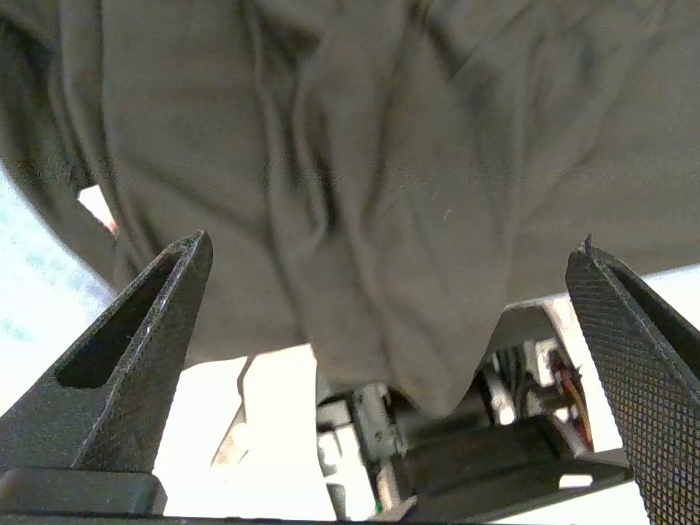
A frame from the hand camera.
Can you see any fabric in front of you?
Yes, a dark piece of fabric fills much of the view.

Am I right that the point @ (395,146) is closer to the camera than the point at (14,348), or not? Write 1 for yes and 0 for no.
1

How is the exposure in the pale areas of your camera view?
Overexposed and washed out.

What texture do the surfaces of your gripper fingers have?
They have a fine, mesh-like grid texture.

